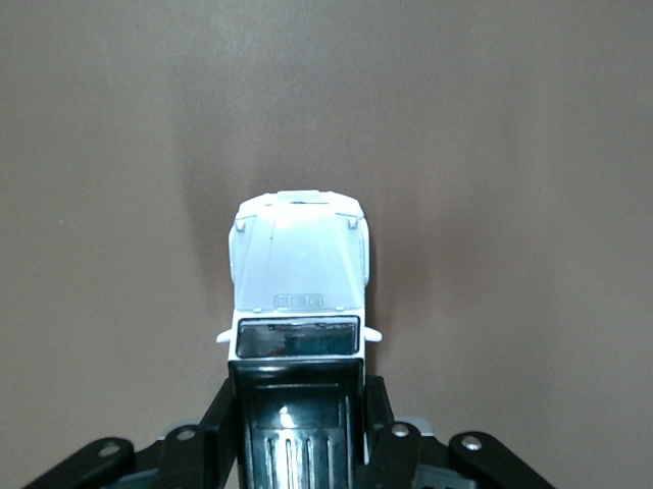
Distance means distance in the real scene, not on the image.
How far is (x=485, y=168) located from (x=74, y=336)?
0.192 metres

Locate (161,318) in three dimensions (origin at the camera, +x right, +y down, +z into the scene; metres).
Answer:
(-0.074, 0.031, 0.173)

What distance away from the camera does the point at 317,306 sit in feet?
0.452

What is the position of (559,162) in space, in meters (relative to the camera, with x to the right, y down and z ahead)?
(0.094, -0.035, 0.160)

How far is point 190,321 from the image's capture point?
0.173m

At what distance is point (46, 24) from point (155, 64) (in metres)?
0.043

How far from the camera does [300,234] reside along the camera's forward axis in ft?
0.464

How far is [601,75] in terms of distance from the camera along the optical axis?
0.154 m

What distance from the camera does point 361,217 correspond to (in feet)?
0.506

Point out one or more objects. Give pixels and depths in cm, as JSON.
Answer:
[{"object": "white jeep toy", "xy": [299, 280], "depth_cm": 13.9}]

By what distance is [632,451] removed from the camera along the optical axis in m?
0.184

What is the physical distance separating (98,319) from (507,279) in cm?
18.0

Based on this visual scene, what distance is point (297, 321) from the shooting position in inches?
5.33

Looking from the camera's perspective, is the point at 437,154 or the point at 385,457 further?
the point at 437,154

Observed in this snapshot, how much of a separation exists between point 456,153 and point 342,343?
89mm

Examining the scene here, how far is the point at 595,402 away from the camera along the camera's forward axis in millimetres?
179

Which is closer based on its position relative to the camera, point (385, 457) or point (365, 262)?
point (385, 457)

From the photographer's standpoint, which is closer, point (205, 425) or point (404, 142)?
point (205, 425)
